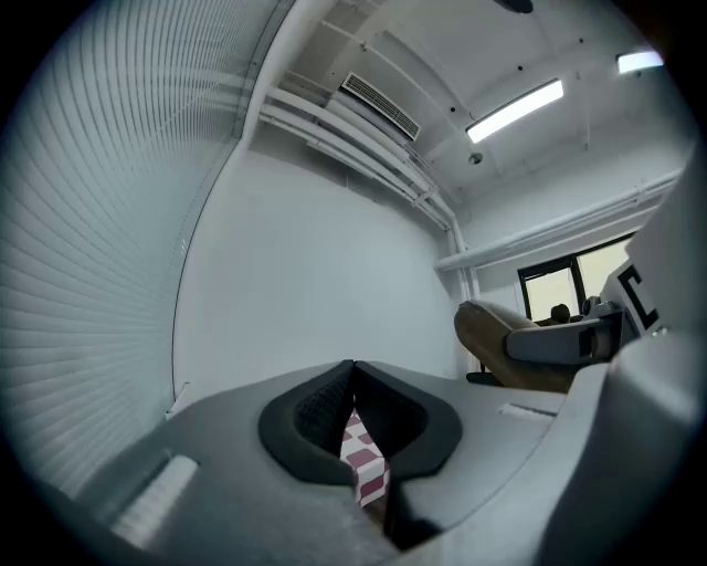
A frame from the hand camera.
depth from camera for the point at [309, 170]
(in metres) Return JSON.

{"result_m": 1.43}

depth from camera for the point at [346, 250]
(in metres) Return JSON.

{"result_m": 1.49}

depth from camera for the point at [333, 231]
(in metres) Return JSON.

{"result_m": 1.45}

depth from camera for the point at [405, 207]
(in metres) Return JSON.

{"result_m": 2.30}

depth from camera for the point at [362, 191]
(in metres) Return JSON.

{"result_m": 1.81}

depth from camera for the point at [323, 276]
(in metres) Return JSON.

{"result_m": 1.30}

